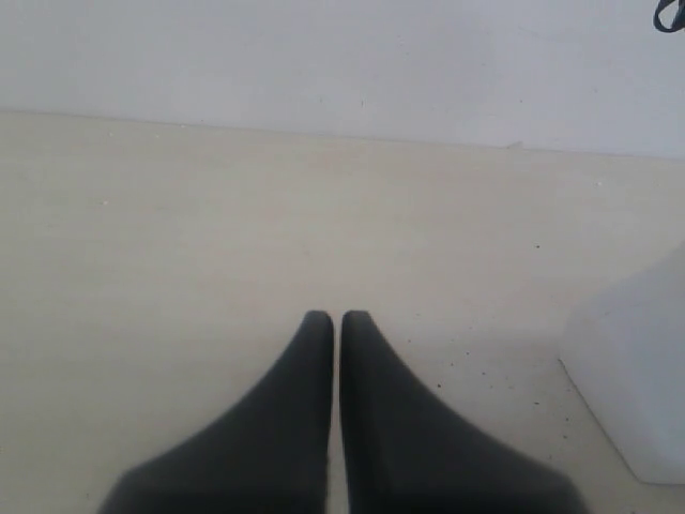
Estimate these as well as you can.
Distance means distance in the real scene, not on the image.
How far is pixel 397,455 from pixel 265,148? 602 mm
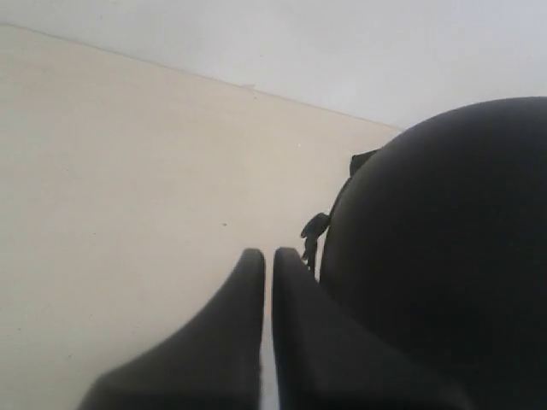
How far is pixel 238,93 from pixel 251,172? 149 mm
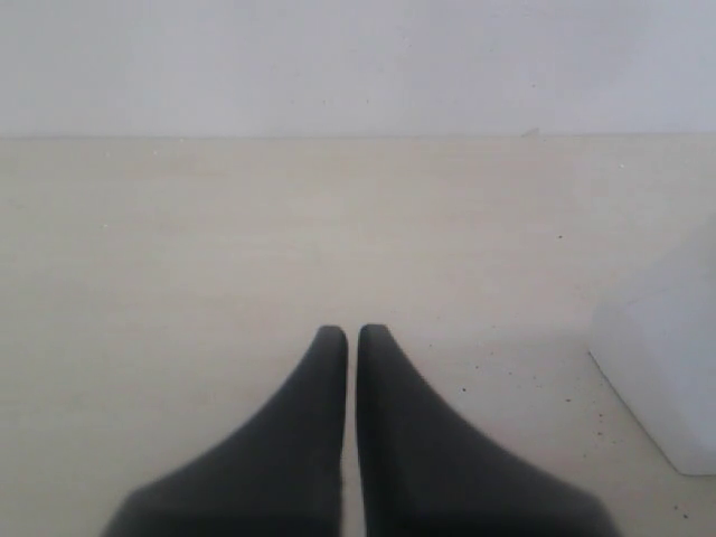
How far is pixel 245,94 from pixel 605,18? 433 mm
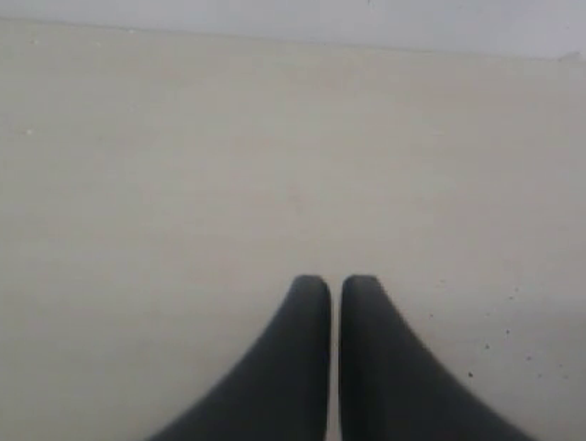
How far is pixel 46,375 from pixel 251,272? 120 mm
